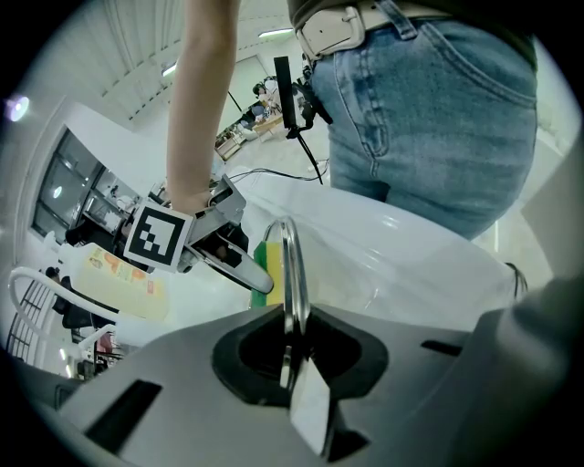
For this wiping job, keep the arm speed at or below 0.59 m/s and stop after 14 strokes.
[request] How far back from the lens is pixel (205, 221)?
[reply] ~13.7 centimeters.
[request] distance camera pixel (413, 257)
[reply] ~11.3 centimeters.
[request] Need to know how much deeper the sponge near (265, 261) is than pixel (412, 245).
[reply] ~8.3 centimeters.
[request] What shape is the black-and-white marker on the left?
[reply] Square
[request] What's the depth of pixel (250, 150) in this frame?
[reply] ~290.4 centimeters.
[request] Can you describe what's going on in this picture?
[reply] A wide, round-edged view looks past grey and metal gripper parts toward a smooth white basin-like surface. Someone in blue jeans and a light belt stands beside it, with a device at their hand reaching toward a yellow and green block. Behind them is a bright room with windows, equipment and ceiling lights.
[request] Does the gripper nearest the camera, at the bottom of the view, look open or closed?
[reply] Closed
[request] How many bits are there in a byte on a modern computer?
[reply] Eight bits
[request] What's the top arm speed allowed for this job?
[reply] 0.59 m/s
